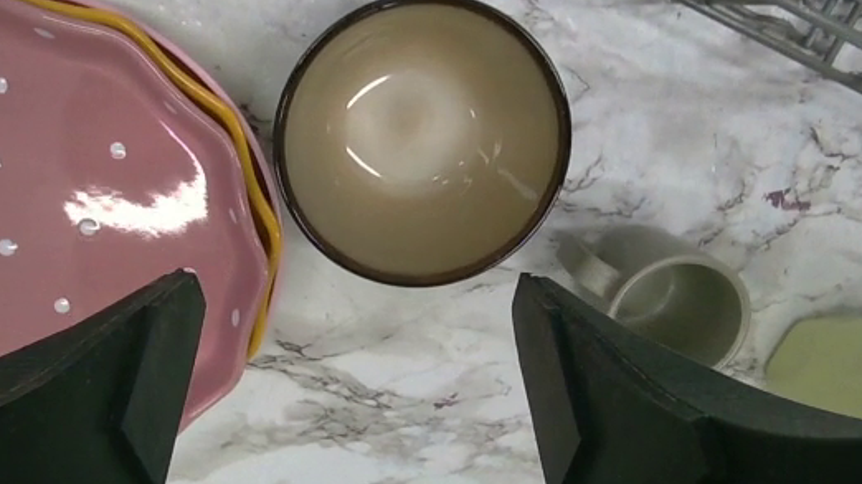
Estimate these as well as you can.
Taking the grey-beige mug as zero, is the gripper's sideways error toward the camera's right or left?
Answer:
Left.
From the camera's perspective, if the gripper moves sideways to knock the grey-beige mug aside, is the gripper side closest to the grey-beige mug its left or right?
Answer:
Right.
